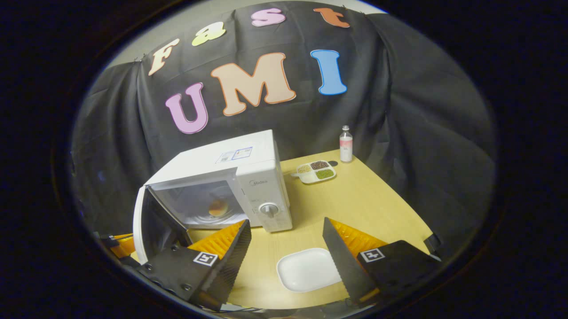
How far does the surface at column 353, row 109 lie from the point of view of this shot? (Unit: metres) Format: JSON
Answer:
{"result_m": 0.634}
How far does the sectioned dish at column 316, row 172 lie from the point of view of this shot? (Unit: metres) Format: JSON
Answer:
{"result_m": 0.609}
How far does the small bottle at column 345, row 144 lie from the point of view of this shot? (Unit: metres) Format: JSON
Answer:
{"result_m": 0.584}
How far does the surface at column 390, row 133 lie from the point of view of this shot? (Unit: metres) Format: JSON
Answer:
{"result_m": 0.681}
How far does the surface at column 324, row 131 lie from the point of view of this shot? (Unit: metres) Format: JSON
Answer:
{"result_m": 0.708}
